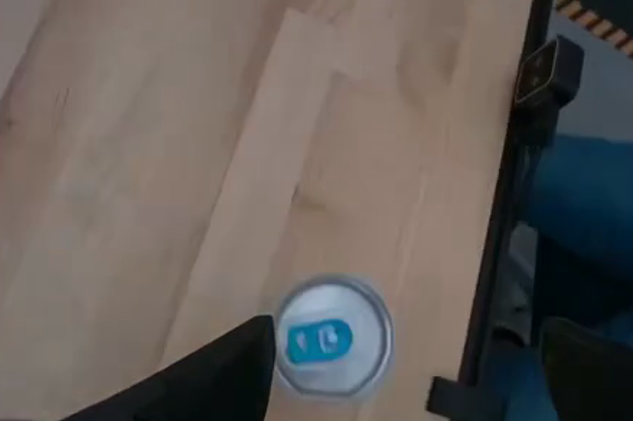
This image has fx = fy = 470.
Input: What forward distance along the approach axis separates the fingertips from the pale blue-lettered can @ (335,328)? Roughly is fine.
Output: That'd be 19 cm.
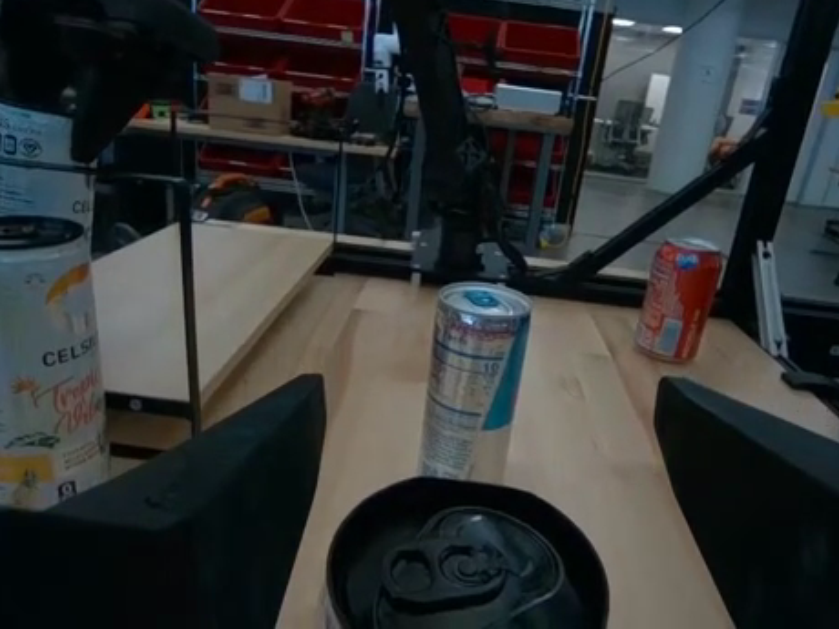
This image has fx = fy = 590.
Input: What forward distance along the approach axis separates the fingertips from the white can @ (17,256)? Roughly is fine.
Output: That'd be 15 cm.
